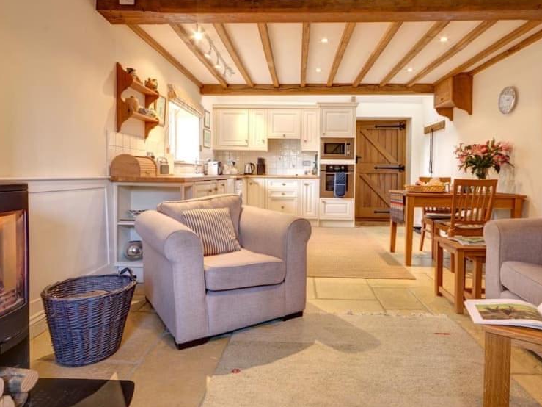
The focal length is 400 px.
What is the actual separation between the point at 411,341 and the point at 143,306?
180 cm

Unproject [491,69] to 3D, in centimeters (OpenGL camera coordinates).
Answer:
(258, 157, -472)

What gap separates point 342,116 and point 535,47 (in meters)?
3.32

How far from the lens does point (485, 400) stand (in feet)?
4.31

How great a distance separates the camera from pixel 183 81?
5.21 meters

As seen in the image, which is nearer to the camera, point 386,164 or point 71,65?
point 71,65

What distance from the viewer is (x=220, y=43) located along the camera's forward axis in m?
4.19

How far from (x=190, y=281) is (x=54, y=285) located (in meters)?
0.70

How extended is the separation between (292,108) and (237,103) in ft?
3.28

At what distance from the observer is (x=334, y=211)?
6960mm

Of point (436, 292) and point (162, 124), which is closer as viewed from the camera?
point (436, 292)

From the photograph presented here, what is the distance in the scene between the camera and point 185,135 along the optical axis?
5493 mm

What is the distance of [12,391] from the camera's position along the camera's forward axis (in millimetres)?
1480

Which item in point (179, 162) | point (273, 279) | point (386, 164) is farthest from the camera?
point (386, 164)

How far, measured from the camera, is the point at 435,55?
450 centimetres

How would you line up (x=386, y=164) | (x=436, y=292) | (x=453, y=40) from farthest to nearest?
(x=386, y=164) → (x=453, y=40) → (x=436, y=292)

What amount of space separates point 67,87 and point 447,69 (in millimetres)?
4388

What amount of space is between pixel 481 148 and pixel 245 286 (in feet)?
10.6

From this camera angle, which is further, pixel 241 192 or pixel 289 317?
pixel 241 192

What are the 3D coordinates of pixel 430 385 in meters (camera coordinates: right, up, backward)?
(0.70, -0.80, -1.74)

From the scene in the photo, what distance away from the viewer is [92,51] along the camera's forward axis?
295 centimetres

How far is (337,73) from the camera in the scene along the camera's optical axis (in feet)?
17.1

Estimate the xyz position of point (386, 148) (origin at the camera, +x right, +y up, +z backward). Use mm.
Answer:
(2252, 1082, -7814)
